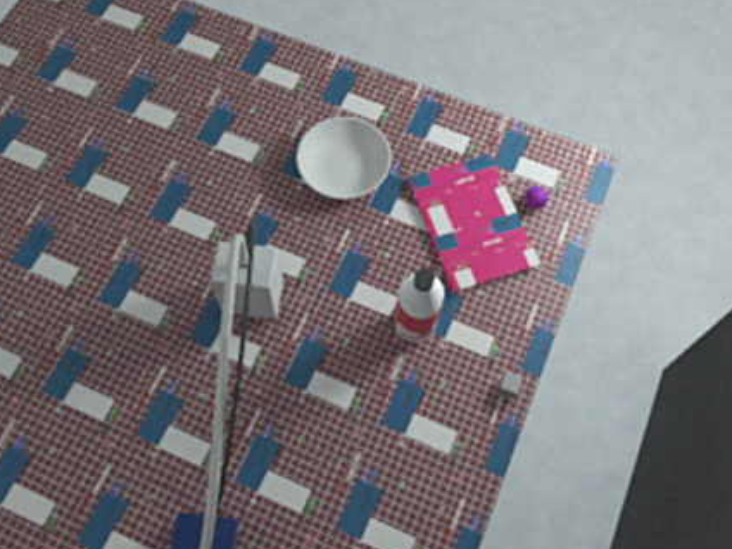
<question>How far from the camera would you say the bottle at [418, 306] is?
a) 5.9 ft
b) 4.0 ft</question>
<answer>b</answer>
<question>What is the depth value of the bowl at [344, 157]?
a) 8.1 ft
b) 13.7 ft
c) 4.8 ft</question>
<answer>c</answer>
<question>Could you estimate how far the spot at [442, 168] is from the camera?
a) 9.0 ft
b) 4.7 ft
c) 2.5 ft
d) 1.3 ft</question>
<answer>b</answer>
